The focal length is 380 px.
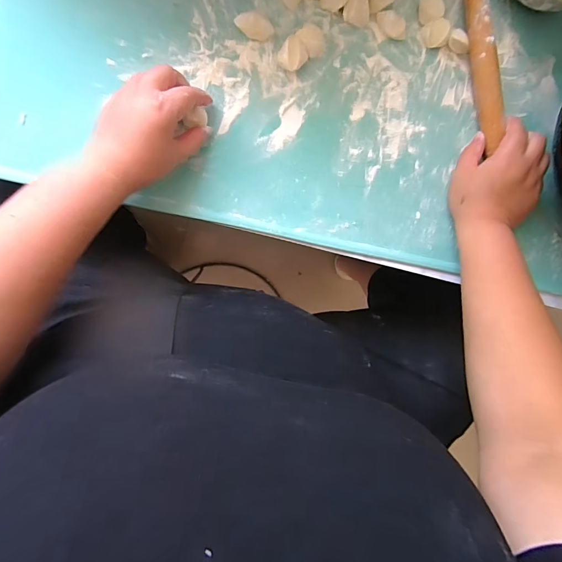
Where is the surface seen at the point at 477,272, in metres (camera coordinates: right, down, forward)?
(0.188, -0.011, 0.364)

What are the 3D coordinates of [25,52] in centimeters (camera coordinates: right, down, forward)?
(-23.6, -21.4, 33.6)

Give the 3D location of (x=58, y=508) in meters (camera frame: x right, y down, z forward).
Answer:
(-0.083, 0.084, 0.157)

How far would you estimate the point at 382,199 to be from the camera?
0.403 meters

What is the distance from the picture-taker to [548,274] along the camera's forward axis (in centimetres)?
44.5

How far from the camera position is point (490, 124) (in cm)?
38.9

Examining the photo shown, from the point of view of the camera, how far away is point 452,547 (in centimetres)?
18.5

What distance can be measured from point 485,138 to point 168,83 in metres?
0.328

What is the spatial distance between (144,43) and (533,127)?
1.420 ft

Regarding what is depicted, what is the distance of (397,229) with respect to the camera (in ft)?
1.342

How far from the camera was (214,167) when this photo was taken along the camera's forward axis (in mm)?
373

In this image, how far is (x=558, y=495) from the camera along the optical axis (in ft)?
0.867

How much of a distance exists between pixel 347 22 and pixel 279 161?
164 mm

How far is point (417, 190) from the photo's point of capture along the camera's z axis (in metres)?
0.408

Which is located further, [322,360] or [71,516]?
[322,360]

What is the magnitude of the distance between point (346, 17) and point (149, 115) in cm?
23.3

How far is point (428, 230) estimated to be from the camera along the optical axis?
0.414 meters

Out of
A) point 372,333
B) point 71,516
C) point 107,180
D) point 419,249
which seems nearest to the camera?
point 71,516

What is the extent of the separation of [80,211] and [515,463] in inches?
14.52

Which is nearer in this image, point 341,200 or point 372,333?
point 341,200

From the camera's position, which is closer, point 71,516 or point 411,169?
point 71,516

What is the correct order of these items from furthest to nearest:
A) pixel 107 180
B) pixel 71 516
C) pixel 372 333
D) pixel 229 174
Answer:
pixel 372 333, pixel 229 174, pixel 107 180, pixel 71 516

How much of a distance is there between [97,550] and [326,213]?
0.318 meters
